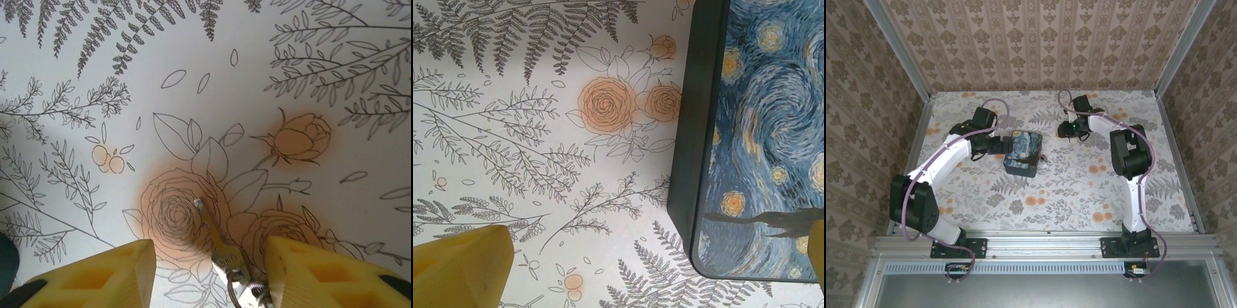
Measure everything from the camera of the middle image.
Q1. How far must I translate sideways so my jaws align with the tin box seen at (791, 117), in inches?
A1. Something like 2.7 inches right.

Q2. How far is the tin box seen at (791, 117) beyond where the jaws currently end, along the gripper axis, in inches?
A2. The tin box seen at (791, 117): 2.8 inches.

